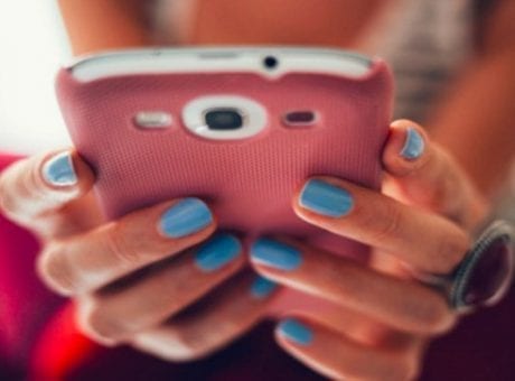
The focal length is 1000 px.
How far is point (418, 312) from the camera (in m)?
0.271
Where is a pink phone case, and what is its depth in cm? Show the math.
Pixel: (232, 165)
Endpoints: (73, 138), (380, 154)
Size in the image = √((380 − 73)² + (154 − 138)²) = 307 px
Real size ≈ 7.0 cm
Distance from the camera = focal length × real size / size in the image = 1000 × 7.0 / 307 = 22.8 cm
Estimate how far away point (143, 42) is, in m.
0.331
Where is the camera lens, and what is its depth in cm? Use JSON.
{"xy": [224, 119], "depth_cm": 22.2}
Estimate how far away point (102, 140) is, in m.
0.226
